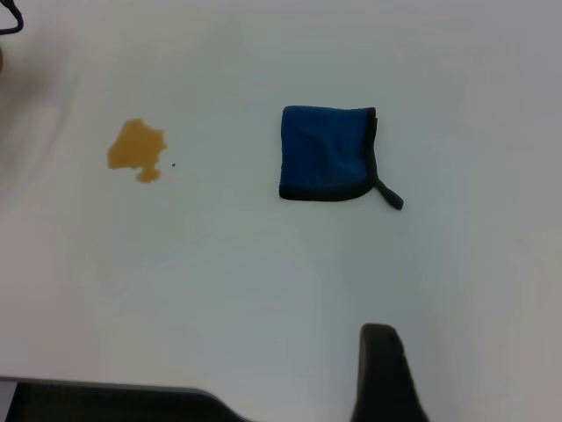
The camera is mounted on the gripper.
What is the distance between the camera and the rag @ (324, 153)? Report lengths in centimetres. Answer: 58 centimeters from the camera.
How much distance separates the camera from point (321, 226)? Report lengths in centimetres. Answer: Point (321, 226) sits about 54 centimeters away.
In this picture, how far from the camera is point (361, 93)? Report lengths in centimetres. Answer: The camera is 63 centimeters from point (361, 93).
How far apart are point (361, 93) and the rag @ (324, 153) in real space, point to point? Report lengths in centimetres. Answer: Around 10 centimeters.
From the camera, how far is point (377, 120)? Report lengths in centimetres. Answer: Looks like 60 centimeters.
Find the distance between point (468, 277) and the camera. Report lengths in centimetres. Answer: Around 50 centimeters.
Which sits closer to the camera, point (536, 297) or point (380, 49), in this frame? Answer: Point (536, 297) is the nearer one.
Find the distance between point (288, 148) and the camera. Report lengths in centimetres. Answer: I'd say 59 centimeters.
